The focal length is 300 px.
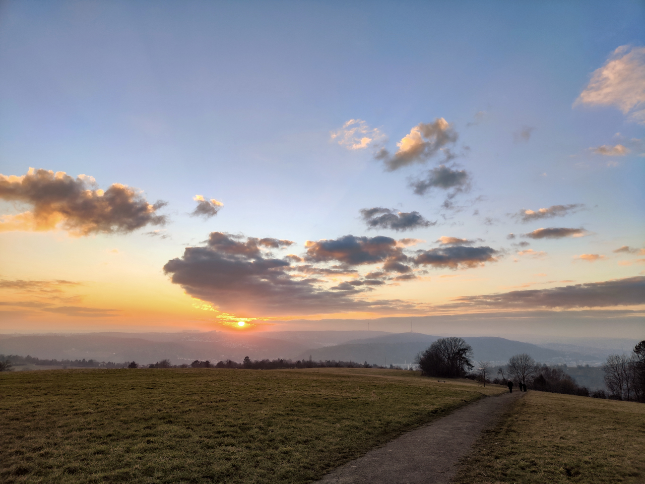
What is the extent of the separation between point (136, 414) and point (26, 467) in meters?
9.41

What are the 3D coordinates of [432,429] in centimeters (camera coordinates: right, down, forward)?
(832, 1425, 2259)

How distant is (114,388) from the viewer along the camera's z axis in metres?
32.5

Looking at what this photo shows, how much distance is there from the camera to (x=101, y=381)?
37406 mm

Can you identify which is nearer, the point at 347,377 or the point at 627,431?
the point at 627,431

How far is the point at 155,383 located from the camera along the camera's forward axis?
124 ft

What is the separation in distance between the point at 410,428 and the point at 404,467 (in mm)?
8658

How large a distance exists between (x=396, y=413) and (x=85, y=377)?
40928 mm

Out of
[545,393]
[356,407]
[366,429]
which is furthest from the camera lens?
[545,393]

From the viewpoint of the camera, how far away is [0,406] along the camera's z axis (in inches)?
907

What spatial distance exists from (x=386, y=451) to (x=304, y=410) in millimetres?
10888

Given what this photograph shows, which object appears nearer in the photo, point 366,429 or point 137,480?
point 137,480

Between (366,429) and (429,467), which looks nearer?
(429,467)

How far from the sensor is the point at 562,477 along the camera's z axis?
558 inches

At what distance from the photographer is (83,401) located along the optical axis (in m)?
26.1

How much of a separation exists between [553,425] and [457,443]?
39.8 feet

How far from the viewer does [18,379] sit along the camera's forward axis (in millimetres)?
36781

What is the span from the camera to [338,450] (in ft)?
56.5

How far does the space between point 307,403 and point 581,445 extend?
21012mm

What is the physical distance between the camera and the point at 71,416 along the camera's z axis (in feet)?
70.1

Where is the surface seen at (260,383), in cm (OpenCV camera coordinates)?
(-892, 2042, 4300)

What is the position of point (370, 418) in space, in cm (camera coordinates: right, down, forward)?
(395, 1445, 2442)

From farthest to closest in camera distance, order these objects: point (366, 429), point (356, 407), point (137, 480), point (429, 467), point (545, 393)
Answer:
point (545, 393) > point (356, 407) > point (366, 429) > point (429, 467) > point (137, 480)
